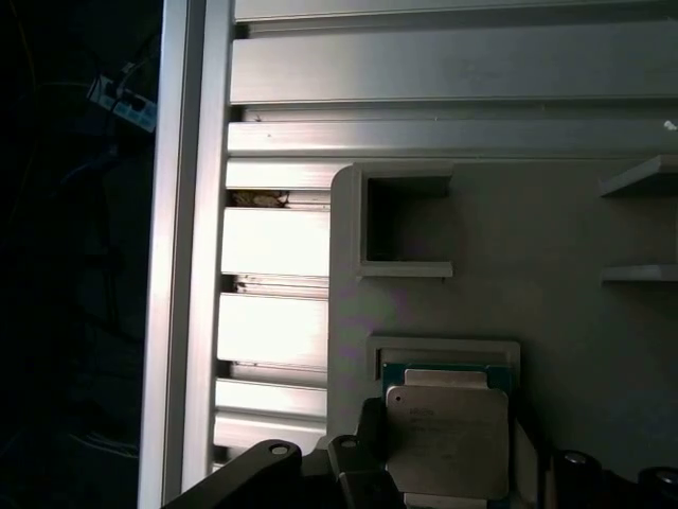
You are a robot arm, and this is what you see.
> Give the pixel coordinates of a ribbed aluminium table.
275,255
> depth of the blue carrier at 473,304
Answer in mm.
Not in this picture.
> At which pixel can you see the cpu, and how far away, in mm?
446,441, 122 millimetres
